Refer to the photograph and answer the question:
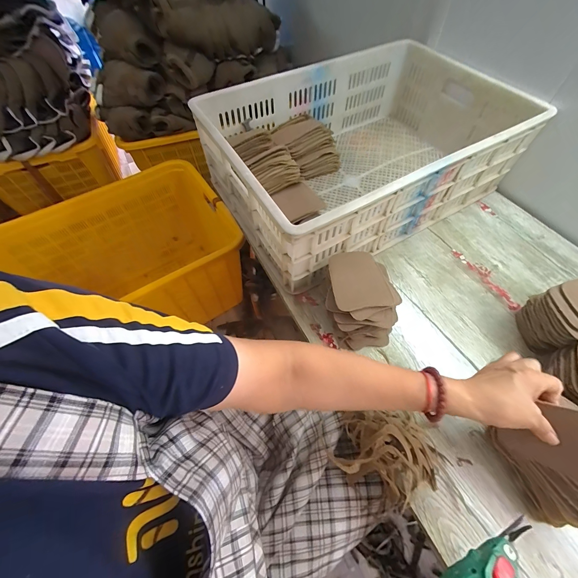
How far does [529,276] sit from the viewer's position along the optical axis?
564 mm

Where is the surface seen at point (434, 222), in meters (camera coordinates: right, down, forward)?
(0.332, -0.153, 0.638)

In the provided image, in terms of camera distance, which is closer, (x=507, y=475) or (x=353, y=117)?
(x=507, y=475)

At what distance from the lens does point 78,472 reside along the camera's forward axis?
148mm

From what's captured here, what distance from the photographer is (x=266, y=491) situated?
41.2 cm

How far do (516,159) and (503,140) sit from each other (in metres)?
0.161

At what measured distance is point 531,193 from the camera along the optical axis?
0.665m

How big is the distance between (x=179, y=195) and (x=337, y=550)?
1.195 meters

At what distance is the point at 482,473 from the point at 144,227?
52.06 inches

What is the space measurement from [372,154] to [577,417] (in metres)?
0.695

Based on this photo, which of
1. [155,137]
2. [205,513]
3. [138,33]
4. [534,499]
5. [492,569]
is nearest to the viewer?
[205,513]

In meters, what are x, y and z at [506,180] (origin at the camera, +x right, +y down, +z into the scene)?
(0.529, -0.265, 0.679)

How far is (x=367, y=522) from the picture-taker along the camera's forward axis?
1.369 feet

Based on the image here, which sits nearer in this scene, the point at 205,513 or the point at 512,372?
the point at 205,513

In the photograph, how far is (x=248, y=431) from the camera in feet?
1.456

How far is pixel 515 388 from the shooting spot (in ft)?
0.964

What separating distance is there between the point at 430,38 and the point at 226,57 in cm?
85.3

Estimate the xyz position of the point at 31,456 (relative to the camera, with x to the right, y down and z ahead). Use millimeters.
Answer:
(-124, 81, 134)

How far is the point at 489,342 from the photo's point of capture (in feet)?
1.612

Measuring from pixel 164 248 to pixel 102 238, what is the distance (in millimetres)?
259

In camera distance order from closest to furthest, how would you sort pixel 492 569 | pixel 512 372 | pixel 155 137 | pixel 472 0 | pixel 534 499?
pixel 492 569 < pixel 512 372 < pixel 534 499 < pixel 472 0 < pixel 155 137

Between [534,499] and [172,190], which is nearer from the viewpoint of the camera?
[534,499]

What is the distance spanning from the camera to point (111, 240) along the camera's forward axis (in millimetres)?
1164
